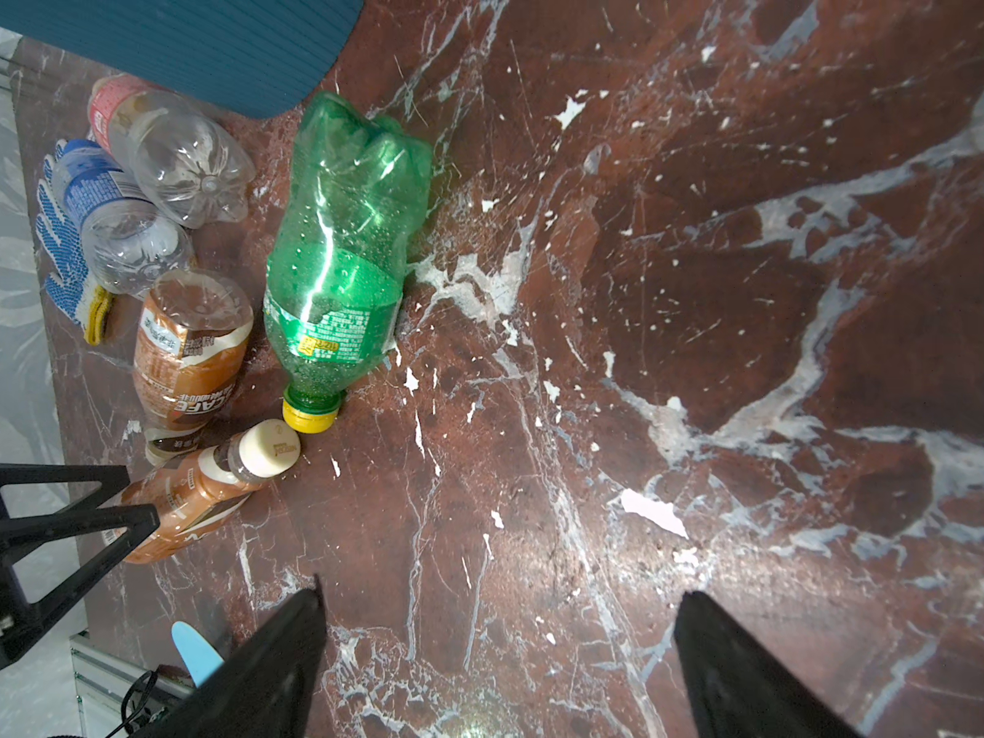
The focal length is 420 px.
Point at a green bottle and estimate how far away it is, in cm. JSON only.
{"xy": [341, 257], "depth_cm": 17.3}
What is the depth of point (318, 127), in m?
0.16
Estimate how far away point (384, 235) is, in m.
0.17
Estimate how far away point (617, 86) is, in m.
0.17
